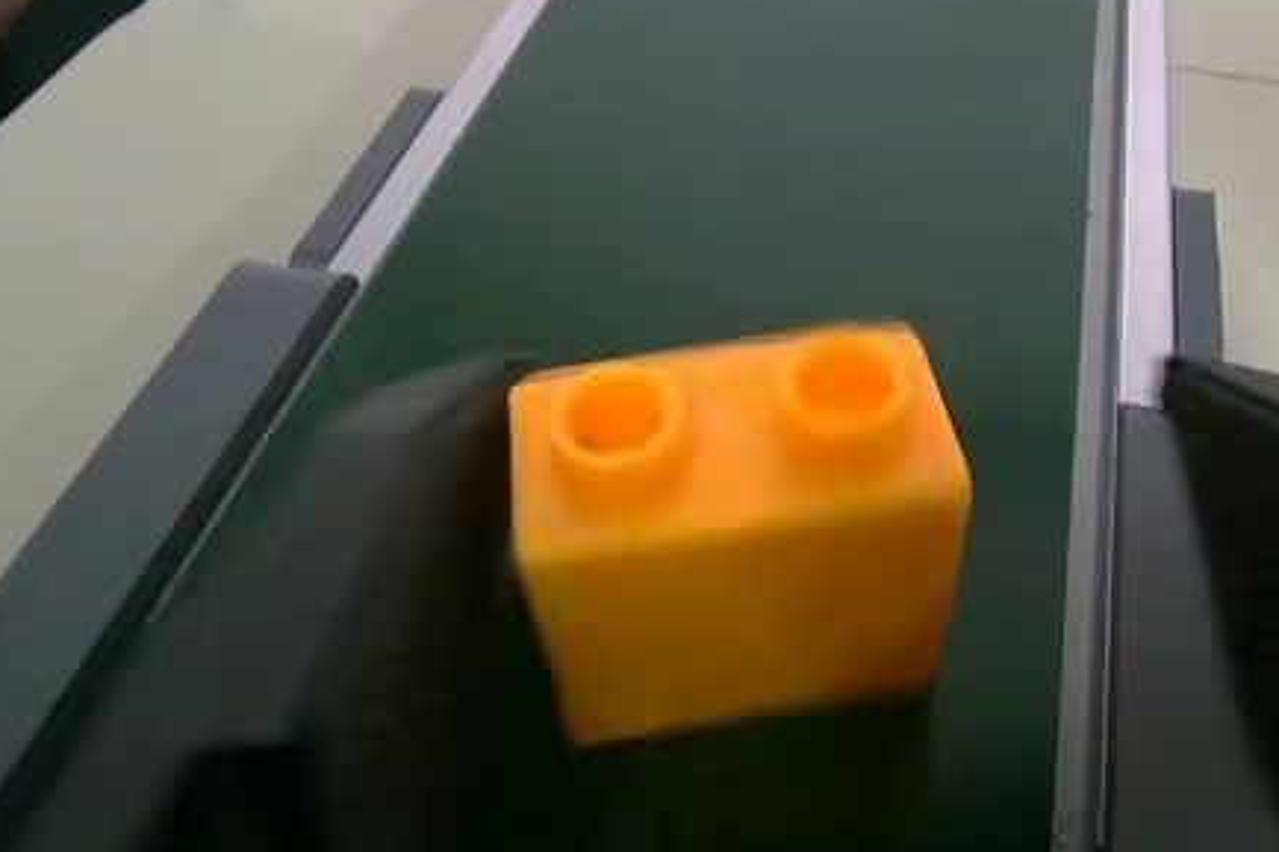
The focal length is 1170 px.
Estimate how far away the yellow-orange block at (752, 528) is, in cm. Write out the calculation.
Actual size ≈ 3.3 cm
Edge pixels: (518, 568), (971, 492)
Size in the image = √((971 - 518)² + (568 - 492)²) = 459 px
Depth = focal length × actual size / size in the image = 1170 × 3.3 / 459 = 8.4 cm
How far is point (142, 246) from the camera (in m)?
0.243
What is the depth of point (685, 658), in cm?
9.0
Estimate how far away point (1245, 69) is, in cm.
27.3
